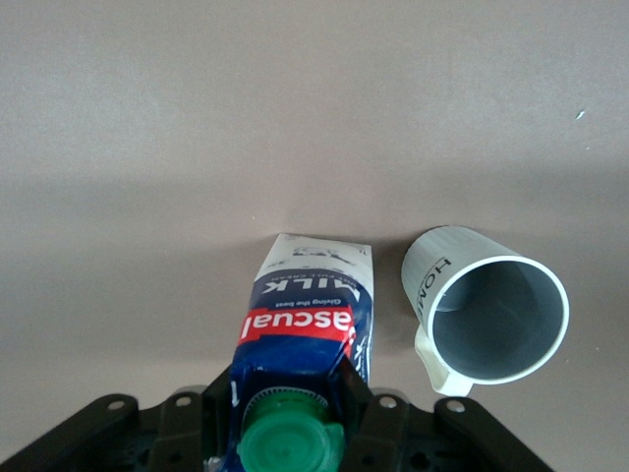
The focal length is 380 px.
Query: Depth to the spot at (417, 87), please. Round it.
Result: That's 28 centimetres.
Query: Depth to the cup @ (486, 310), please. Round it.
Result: That's 29 centimetres.
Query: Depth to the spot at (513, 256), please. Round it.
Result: That's 21 centimetres.
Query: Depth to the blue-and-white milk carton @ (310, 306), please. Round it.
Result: That's 15 centimetres.
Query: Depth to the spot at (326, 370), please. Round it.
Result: That's 13 centimetres.
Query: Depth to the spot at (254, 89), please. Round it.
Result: That's 28 centimetres.
